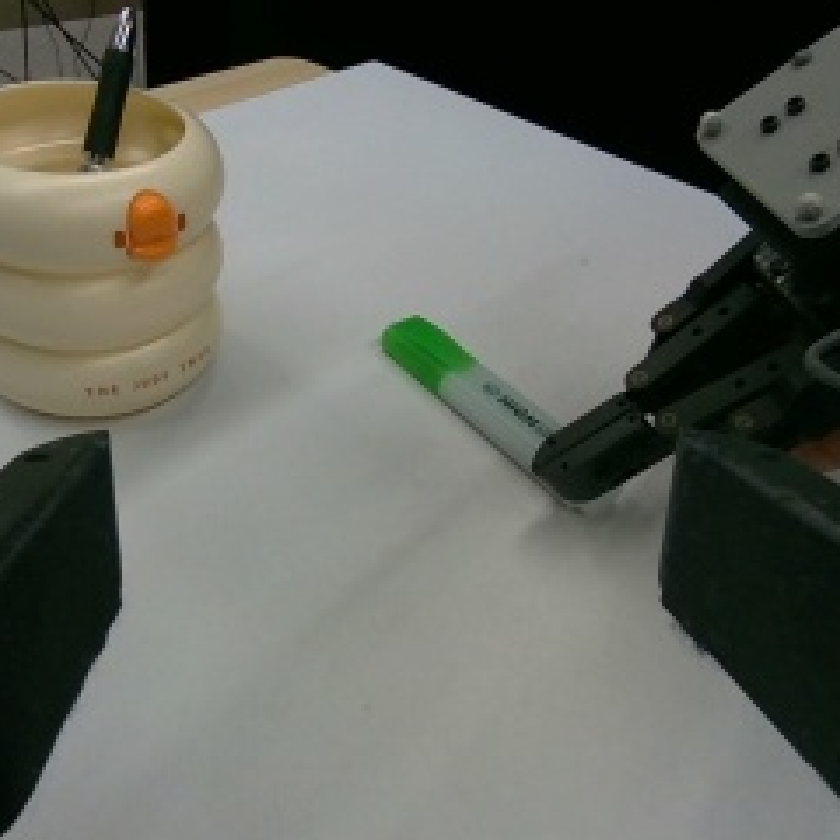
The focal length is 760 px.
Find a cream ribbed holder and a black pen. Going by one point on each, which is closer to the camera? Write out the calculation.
Cream ribbed holder: at (82, 253), depth ≈ 23.8 cm
Black pen: at (113, 82), depth ≈ 26.3 cm
Comparison: 23.8 < 26.3
Closer to the camera: cream ribbed holder
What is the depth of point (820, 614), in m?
0.074
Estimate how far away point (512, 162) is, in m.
0.517
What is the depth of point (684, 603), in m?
0.093
